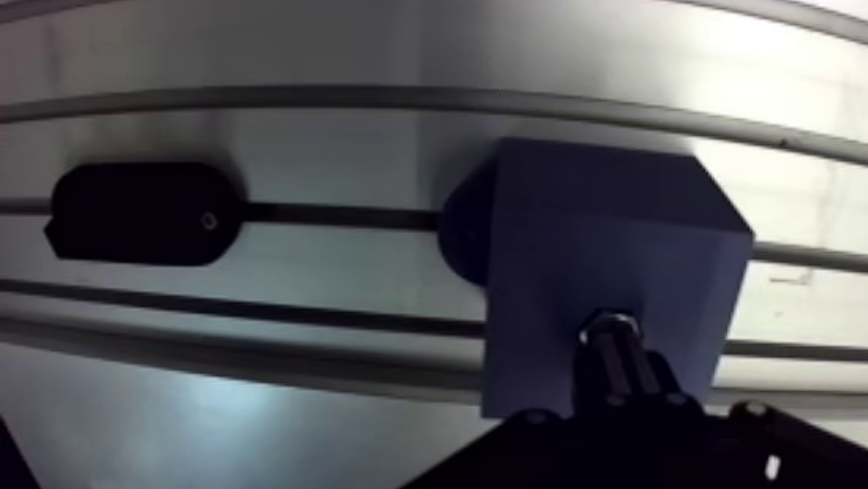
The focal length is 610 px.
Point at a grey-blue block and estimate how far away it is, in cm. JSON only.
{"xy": [622, 233], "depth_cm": 16.2}
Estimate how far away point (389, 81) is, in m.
0.209
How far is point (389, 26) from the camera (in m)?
0.198
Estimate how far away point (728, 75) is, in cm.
20.3
